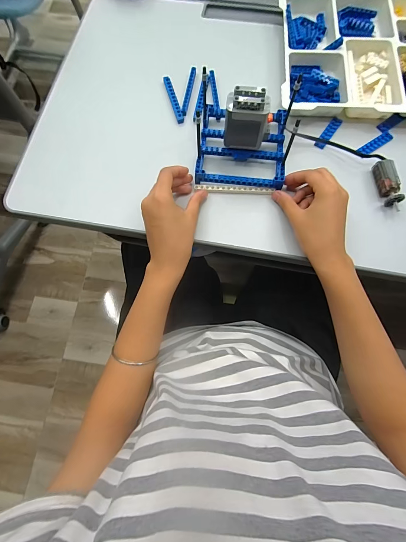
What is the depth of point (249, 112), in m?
0.33
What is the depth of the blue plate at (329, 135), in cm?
42.8
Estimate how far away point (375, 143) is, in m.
0.42
